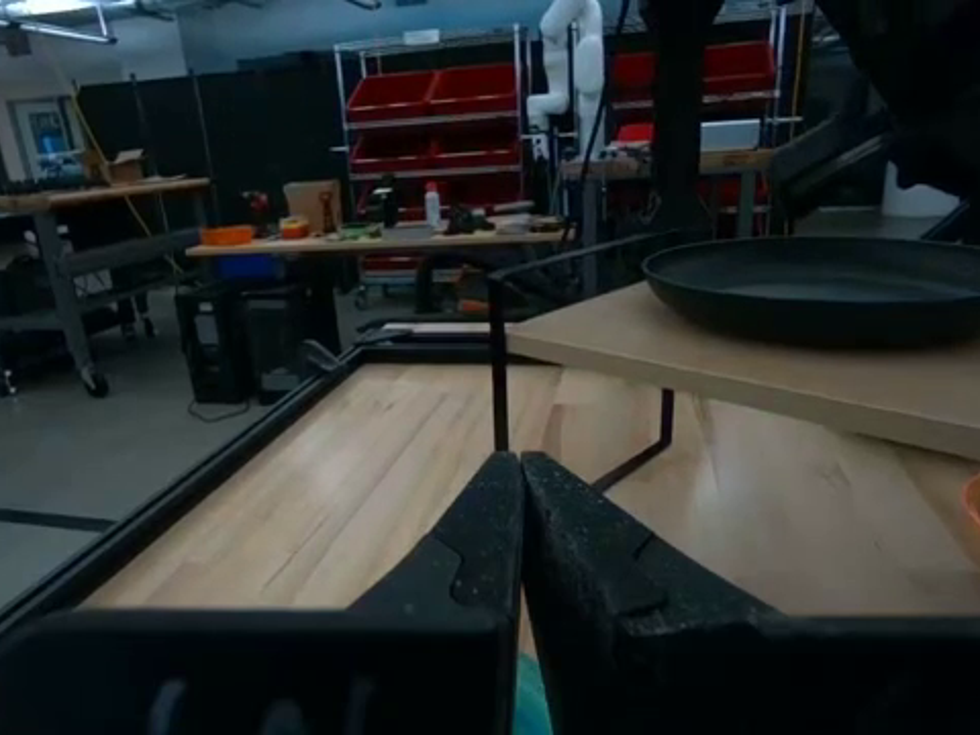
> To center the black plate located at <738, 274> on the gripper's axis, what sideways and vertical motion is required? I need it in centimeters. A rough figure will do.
The gripper should go 16 centimeters to the right and 3 centimeters down.
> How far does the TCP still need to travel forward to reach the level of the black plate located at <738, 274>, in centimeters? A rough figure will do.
The black plate located at <738, 274>: 33 centimeters.
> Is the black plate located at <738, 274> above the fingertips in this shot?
Yes.
